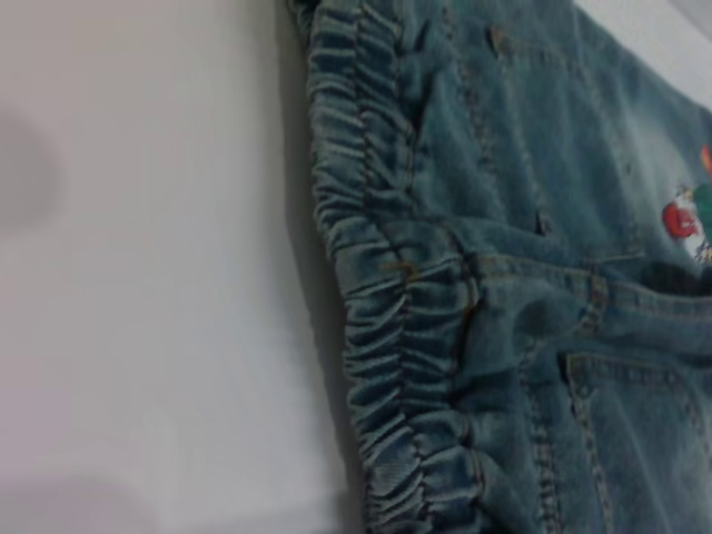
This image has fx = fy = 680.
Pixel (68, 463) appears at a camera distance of 18.2 cm.
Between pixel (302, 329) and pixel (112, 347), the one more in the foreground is pixel (112, 347).
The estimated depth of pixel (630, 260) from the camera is 42.3 cm.
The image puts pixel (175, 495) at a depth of 19.9 cm.
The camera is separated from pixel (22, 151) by 19.5 cm.
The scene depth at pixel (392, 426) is 24.3 cm.
